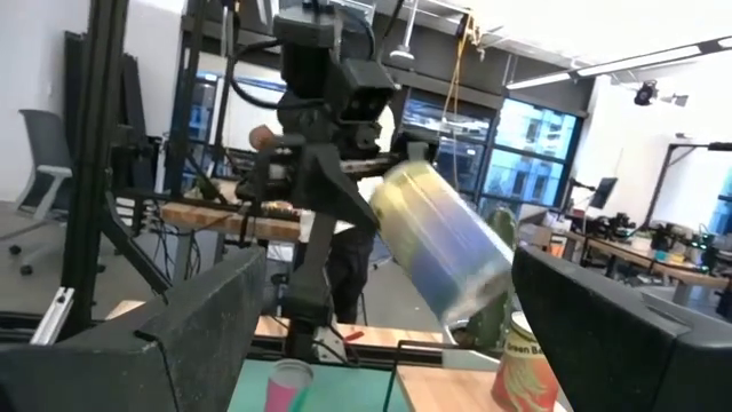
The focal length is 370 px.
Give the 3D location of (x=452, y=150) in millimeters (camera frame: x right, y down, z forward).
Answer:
(1044, -634, 4412)

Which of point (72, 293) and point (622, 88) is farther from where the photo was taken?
point (622, 88)

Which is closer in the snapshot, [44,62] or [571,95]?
[44,62]

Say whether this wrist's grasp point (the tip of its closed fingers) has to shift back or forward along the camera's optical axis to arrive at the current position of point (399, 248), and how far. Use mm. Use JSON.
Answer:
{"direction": "forward", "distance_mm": 141}

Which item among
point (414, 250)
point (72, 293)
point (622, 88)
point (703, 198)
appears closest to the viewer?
point (414, 250)

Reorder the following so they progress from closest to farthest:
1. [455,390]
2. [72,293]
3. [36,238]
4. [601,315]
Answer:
[601,315] → [455,390] → [72,293] → [36,238]

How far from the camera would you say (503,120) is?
14.811 ft

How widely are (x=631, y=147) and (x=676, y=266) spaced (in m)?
2.023

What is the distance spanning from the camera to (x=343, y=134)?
32.8cm

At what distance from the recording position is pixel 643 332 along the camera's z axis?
64 millimetres

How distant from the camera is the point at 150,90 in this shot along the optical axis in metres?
3.577

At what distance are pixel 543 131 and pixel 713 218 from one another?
6.155ft

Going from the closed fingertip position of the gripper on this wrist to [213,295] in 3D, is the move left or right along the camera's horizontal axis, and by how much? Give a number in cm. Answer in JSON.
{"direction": "left", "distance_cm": 4.1}

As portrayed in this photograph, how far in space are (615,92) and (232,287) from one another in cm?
546.6

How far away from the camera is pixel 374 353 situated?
728 millimetres

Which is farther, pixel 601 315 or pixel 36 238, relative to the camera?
pixel 36 238

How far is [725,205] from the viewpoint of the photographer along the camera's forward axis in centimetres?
362.9

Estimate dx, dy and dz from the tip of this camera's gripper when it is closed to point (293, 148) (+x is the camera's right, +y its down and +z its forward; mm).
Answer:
(-64, -61, 174)

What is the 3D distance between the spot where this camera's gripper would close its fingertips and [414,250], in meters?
0.133

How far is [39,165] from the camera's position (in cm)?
214.9

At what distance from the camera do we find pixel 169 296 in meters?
0.073

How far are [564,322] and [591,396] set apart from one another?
0.015 metres

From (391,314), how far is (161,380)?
307.7 cm

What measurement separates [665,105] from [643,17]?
4.886 feet

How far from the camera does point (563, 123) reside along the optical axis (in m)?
4.607

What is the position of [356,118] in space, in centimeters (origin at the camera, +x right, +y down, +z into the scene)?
(-0.7, -7.7, 33.7)

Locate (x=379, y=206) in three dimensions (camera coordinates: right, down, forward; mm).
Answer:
(11, 2, 265)
